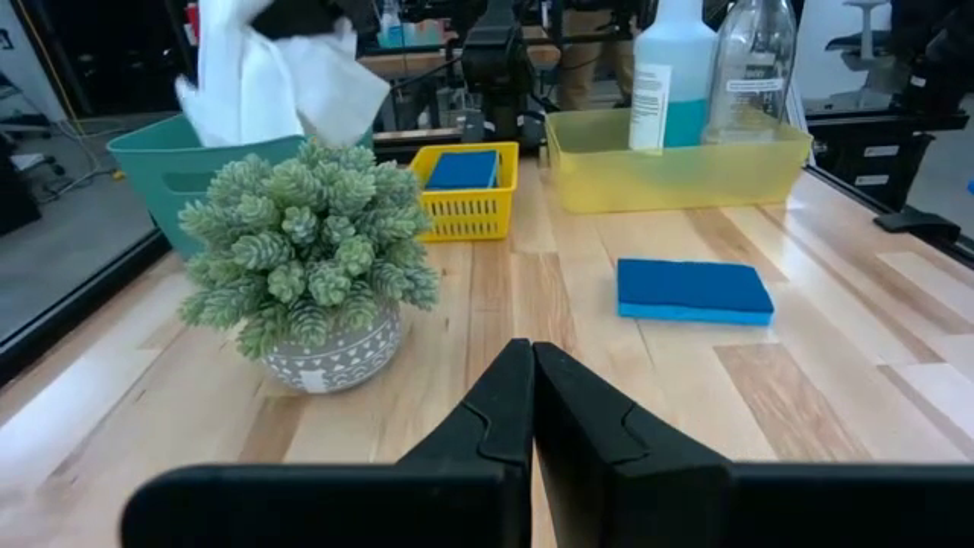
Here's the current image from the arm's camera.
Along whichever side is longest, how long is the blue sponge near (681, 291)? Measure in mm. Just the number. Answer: 105
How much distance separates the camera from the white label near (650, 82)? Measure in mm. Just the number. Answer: 545
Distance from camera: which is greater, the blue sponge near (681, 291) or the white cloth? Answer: white cloth
